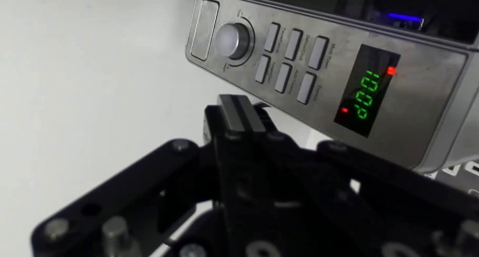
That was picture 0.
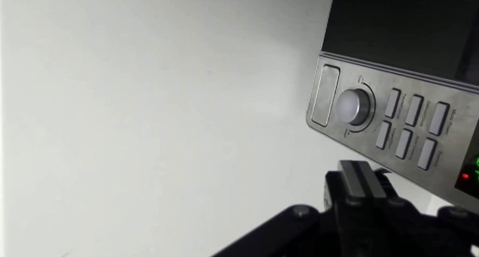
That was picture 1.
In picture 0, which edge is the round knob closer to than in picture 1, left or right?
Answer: left
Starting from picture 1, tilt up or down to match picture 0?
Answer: down
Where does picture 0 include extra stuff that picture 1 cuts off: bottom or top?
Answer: bottom
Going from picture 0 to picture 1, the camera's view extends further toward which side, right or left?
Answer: left
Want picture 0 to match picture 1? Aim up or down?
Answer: up
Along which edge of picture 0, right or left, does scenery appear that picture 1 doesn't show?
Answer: right
